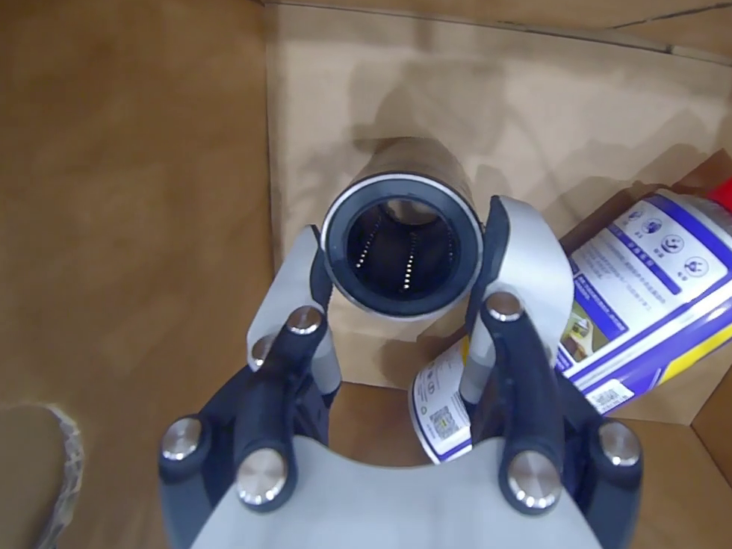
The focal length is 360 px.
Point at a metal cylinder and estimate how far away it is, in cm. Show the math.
Location: (402, 300)
Opposite edges: (325, 253), (473, 210)
Size in the image = sqrt((473 - 325)**2 + (253 - 210)**2) = 154 px
Actual size ~ 4.6 cm
Distance from the camera = focal length * actual size / size in the image = 360 * 4.6 / 154 = 10.8 cm
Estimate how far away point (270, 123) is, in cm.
17.1
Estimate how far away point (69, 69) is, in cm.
7.5
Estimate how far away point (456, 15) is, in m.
0.14
